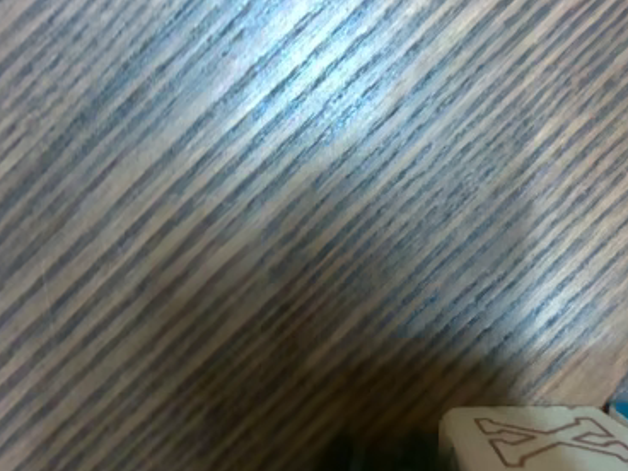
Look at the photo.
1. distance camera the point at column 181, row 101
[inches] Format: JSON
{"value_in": 3.6}
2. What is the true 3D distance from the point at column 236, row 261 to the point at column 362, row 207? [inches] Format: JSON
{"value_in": 0.9}
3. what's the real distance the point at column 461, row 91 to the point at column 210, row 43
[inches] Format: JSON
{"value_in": 1.6}
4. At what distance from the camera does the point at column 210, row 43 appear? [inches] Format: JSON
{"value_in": 3.6}
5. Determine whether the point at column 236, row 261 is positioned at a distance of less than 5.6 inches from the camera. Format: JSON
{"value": true}
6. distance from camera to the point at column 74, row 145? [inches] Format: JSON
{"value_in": 3.7}
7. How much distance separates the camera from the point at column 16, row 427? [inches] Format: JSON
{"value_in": 3.8}
